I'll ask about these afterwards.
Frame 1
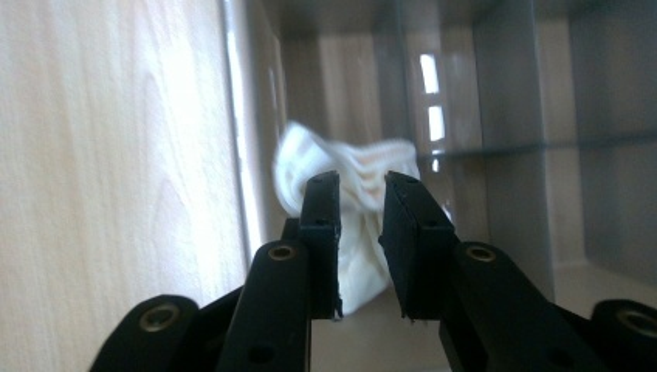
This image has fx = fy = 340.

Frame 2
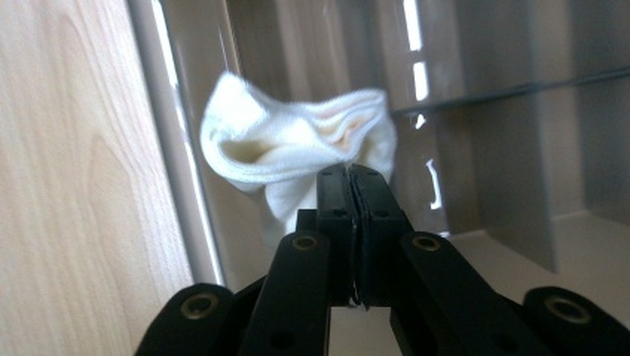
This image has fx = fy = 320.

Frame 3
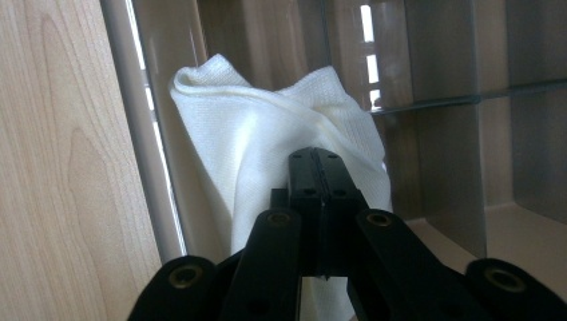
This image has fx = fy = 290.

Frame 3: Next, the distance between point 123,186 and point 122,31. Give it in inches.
3.3 in.
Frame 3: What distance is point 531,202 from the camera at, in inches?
7.1 in.
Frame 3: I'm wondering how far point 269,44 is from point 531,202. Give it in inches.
7.4 in.
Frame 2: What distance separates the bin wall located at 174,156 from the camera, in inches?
6.4 in.
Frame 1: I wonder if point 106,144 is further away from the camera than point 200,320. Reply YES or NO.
YES.
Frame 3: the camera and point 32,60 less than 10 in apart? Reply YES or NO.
YES.
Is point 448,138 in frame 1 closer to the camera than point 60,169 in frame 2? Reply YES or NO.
NO.
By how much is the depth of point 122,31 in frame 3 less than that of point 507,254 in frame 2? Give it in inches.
1.1 in.
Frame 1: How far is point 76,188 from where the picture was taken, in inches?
7.2 in.
